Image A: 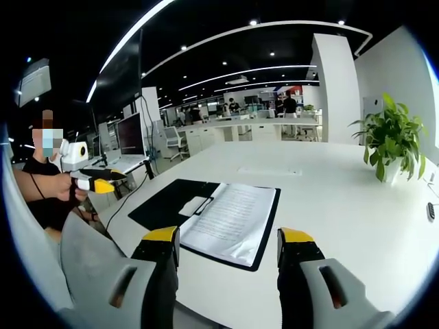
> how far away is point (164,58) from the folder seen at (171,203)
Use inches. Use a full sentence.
The folder seen at (171,203) and point (164,58) sit about 154.2 in from each other.
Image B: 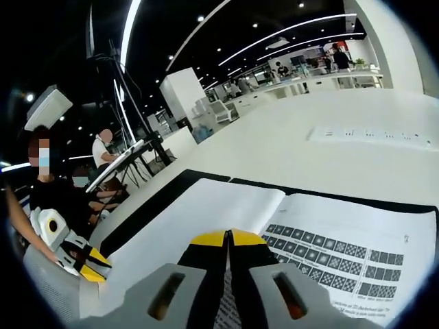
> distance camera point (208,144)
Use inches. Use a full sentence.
The depth of point (208,144) is 19.7 in.
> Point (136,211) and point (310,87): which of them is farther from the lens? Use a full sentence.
Out of point (136,211) and point (310,87), the one further from the camera is point (310,87).
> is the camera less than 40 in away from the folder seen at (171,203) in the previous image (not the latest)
Yes
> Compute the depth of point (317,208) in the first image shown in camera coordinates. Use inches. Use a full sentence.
Along the camera's viewing axis, point (317,208) in the first image shown is 13.8 in out.
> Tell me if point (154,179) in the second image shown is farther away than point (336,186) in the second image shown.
Yes
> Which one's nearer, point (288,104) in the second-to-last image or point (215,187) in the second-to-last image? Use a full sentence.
In the comparison between point (288,104) in the second-to-last image and point (215,187) in the second-to-last image, the closer to the camera is point (215,187) in the second-to-last image.
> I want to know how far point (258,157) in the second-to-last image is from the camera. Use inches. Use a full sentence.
The camera sees point (258,157) in the second-to-last image at a depth of 32.2 in.
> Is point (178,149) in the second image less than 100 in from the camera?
Yes
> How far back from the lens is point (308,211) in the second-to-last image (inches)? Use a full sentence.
Point (308,211) in the second-to-last image has a depth from the camera of 13.7 in.
